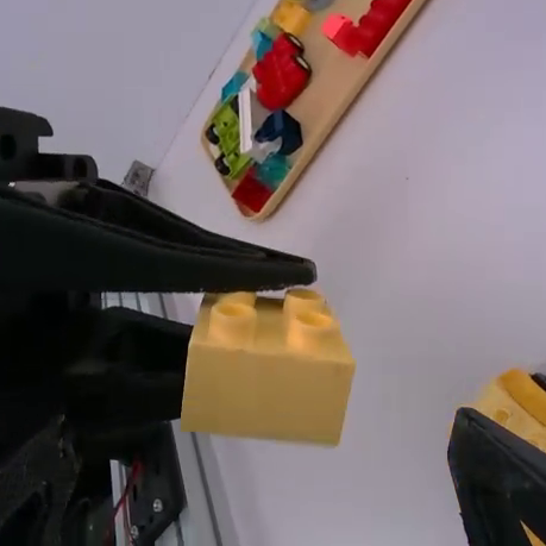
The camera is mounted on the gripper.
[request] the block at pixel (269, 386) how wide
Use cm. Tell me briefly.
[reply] Somewhere near 3.3cm.
